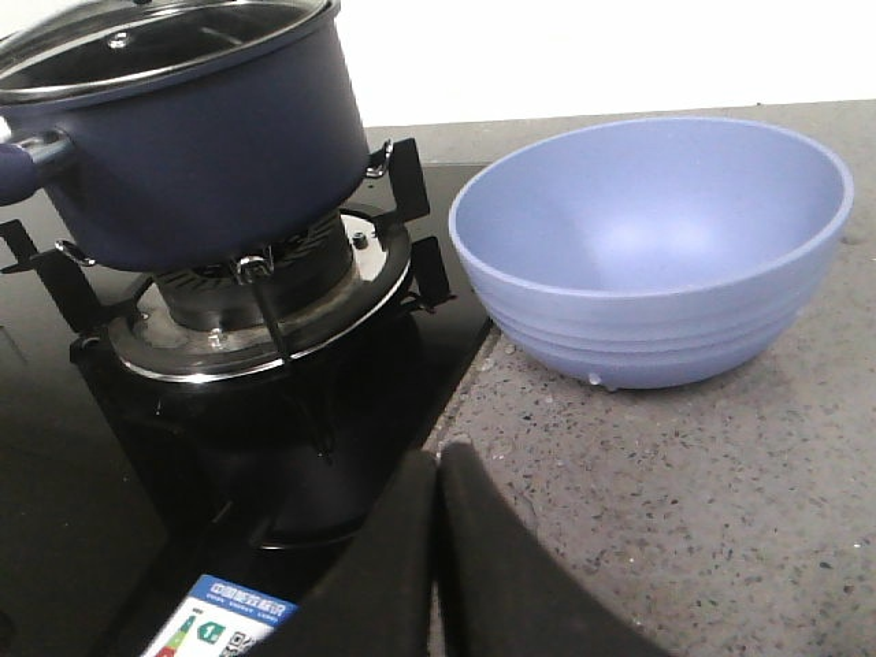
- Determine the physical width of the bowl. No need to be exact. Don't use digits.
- Twelve centimetres.
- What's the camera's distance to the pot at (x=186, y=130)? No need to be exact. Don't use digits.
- Twenty-seven centimetres.
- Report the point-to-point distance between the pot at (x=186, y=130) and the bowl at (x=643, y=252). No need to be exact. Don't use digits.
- Twenty-one centimetres.
